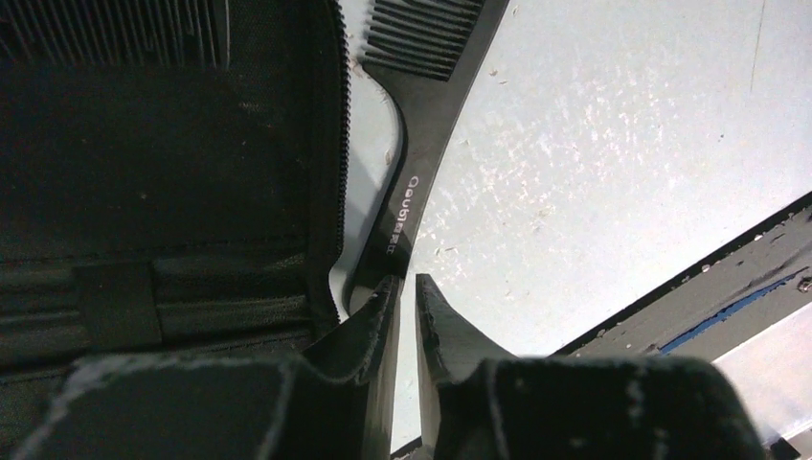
Give the straight-line distance between the black case at pixel 173,98 and the tool tip. (in cm) Format: JSON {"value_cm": 9.1}
From the tips of the fingers, how far forward along the approach axis is the comb at pixel 430,35 (cm)? Format: JSON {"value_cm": 2.7}
Relative to the gripper, how far over to the left or right is the comb at pixel 430,35 (cm)? Format: JSON Positive means right. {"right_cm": 0.7}
